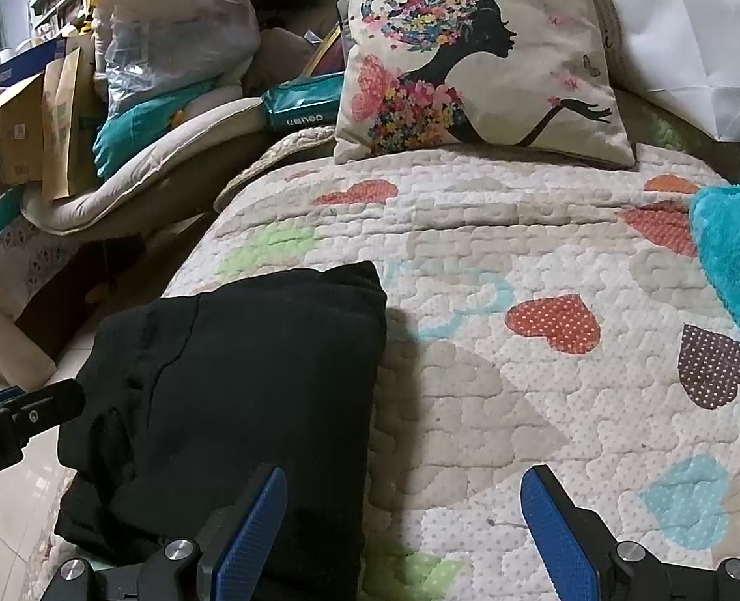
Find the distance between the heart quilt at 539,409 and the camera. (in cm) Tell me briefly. I'd say 19.7 centimetres.
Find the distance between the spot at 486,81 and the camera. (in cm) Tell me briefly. I'd say 40.1 centimetres.
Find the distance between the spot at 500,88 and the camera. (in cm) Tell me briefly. I'd say 39.8 centimetres.
